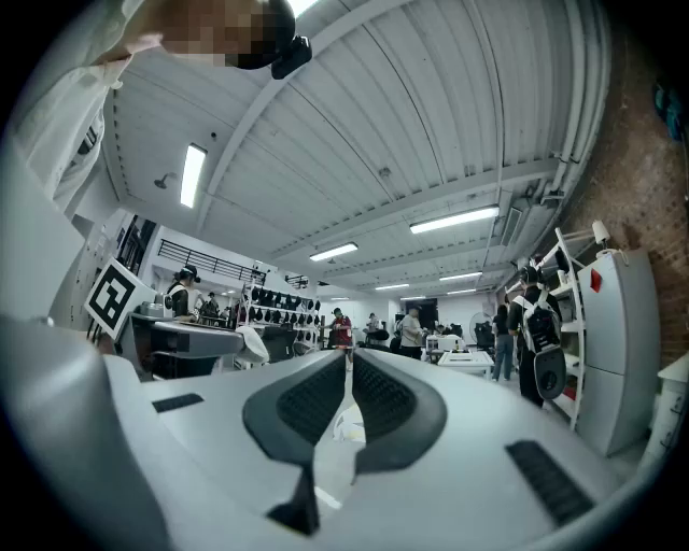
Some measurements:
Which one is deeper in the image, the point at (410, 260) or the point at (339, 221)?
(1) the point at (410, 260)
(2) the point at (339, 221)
(1) the point at (410, 260)

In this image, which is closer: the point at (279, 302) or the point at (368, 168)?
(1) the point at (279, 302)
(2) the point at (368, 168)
(2) the point at (368, 168)

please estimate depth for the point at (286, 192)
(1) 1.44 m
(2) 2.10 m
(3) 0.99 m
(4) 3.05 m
(2) 2.10 m

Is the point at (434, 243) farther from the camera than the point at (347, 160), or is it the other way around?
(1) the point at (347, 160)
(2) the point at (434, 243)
(2) the point at (434, 243)

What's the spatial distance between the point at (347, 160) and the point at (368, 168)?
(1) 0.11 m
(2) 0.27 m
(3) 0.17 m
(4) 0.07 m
(2) 0.27 m

